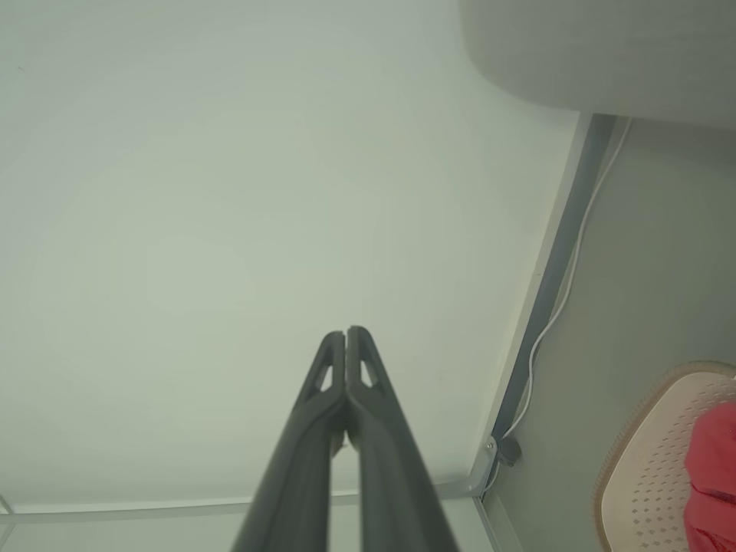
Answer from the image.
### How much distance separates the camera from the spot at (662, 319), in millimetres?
565 mm

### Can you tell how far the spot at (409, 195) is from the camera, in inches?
27 in

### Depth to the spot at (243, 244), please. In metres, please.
0.66 m

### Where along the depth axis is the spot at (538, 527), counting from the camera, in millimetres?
822 mm

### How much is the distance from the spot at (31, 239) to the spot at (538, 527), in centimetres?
116 cm

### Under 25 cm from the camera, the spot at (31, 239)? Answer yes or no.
No

